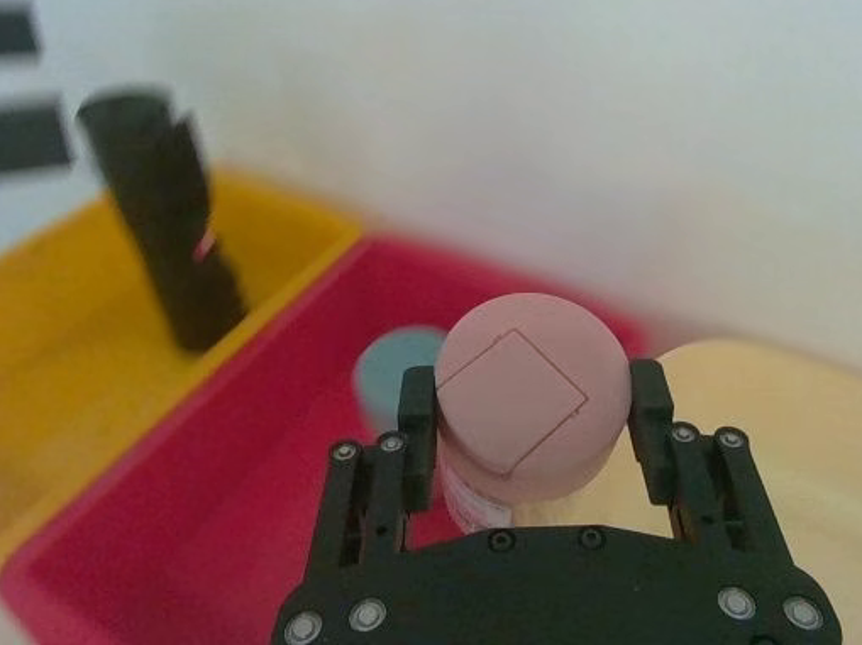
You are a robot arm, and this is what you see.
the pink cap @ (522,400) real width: 1.9 in
